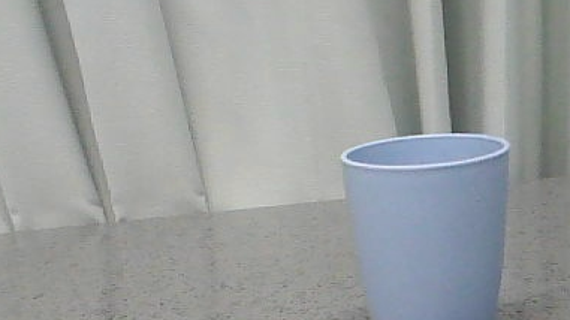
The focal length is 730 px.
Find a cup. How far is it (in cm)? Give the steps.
Location: (427, 195)
Opposite edges: (358, 252), (503, 252)
Apparent size = 503 - 358 = 145 px
True size ≈ 6.7 cm
Depth = focal length × true size / apparent size = 730 × 6.7 / 145 = 33.7 cm
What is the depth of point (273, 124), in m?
0.678
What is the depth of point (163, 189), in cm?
68.5
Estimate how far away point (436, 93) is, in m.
0.677
